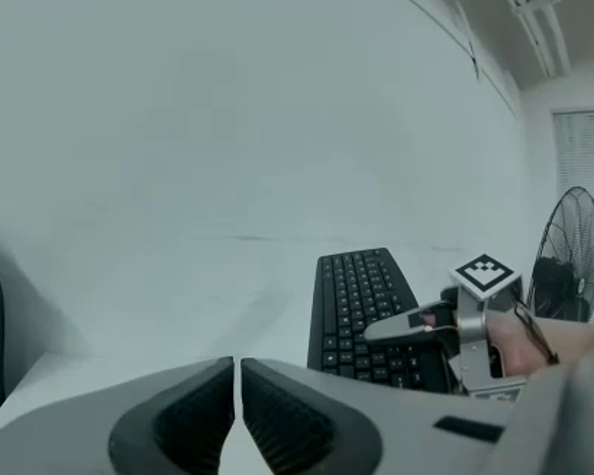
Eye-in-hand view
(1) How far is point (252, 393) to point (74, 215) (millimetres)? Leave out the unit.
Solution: 469
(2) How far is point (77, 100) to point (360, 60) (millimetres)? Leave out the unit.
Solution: 701
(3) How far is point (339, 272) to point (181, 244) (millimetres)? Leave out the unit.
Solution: 316
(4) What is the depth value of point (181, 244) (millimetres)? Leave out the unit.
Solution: 398
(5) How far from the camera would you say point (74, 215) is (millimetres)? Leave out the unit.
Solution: 284
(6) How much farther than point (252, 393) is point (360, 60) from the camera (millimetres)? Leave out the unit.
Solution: 450
